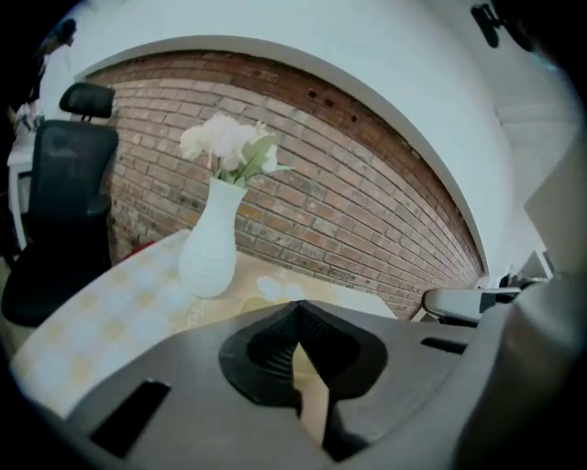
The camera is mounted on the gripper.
> depth of the point at (x=388, y=309)
Options: 93 cm | 46 cm | 186 cm
46 cm
> what is distance of the point at (x=270, y=246) to the camera
Options: 20 cm | 35 cm | 59 cm | 100 cm
59 cm
> Estimate depth: the point at (x=346, y=251).
Options: 125 cm | 63 cm | 246 cm
63 cm
> What's the distance from my viewpoint to the point at (x=205, y=138)?
Options: 14 cm | 9 cm
14 cm
